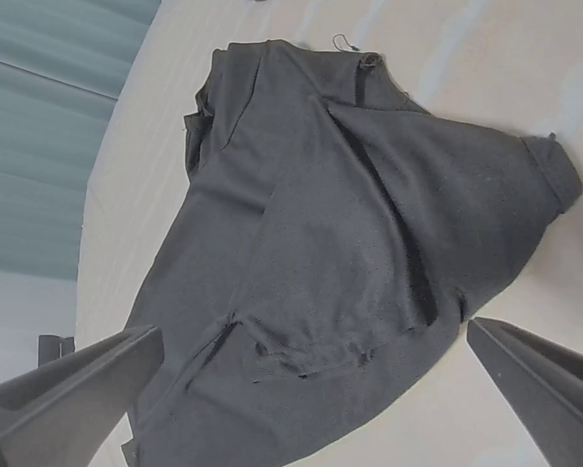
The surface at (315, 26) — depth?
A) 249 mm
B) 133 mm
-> A
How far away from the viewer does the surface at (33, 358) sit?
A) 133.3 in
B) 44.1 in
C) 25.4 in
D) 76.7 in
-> D
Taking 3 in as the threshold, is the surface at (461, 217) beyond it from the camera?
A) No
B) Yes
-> B
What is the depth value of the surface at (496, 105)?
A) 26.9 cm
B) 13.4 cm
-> B
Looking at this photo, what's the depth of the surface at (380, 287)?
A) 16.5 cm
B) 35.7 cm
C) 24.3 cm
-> A
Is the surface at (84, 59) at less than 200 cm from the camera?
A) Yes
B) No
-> A
